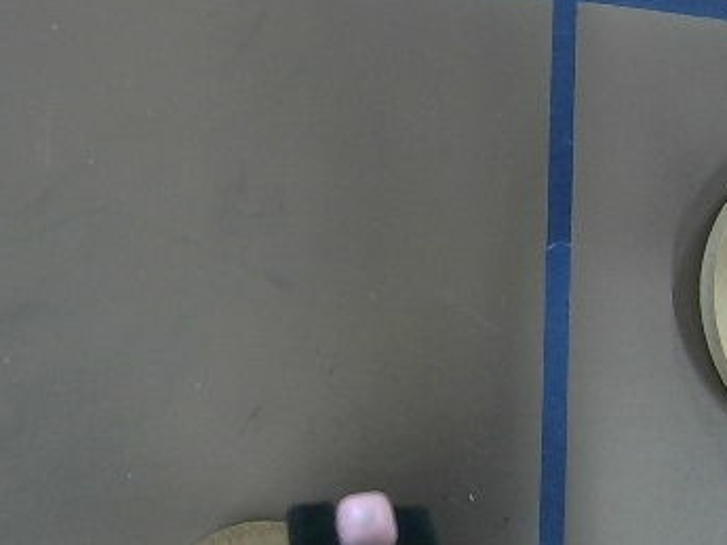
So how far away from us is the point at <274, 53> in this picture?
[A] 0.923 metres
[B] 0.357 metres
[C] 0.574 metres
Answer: [B]
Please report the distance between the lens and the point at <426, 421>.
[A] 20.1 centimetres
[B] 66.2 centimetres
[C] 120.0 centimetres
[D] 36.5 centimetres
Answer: [D]
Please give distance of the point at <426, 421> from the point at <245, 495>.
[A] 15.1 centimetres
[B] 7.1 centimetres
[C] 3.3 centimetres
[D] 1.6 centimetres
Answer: [B]
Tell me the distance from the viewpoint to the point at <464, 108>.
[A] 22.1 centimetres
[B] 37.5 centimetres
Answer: [B]
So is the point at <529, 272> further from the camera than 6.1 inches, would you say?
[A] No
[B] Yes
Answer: [B]
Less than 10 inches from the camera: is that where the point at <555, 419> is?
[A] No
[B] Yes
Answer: [A]
